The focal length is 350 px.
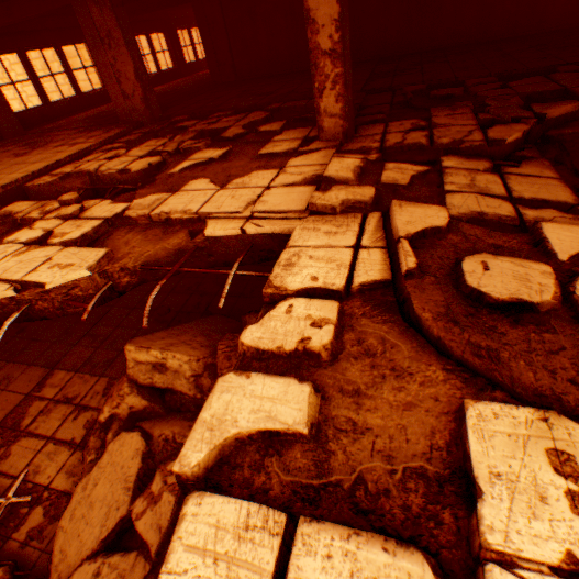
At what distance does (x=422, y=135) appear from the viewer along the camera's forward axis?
13.6 feet

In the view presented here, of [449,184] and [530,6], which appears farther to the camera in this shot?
[530,6]

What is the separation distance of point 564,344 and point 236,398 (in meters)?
1.62

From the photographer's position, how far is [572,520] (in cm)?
111

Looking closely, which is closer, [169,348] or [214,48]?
[169,348]

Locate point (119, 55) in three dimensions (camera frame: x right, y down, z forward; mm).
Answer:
(-3638, -5009, 7230)

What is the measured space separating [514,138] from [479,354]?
324cm

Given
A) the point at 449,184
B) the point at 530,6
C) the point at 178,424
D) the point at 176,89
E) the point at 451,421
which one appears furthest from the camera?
the point at 176,89

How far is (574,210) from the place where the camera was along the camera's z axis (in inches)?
113

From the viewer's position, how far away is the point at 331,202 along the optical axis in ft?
9.58

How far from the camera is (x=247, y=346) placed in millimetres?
1936

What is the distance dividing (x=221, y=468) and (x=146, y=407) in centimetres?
306

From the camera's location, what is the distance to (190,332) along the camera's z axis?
4742 millimetres

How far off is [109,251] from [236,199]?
1273 millimetres

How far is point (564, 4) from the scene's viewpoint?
840cm

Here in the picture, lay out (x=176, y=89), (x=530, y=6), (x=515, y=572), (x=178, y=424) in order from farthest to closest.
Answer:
1. (x=176, y=89)
2. (x=530, y=6)
3. (x=178, y=424)
4. (x=515, y=572)

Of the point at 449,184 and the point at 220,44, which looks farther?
the point at 220,44

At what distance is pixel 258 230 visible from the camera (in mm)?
3022

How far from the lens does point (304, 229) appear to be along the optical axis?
284cm

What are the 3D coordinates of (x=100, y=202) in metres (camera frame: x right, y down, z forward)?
(-2.32, -1.07, 4.25)

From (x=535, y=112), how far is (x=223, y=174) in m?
3.84

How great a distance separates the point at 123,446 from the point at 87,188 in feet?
12.5

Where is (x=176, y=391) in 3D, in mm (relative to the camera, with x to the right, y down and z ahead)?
(-1355, 1210, 4272)
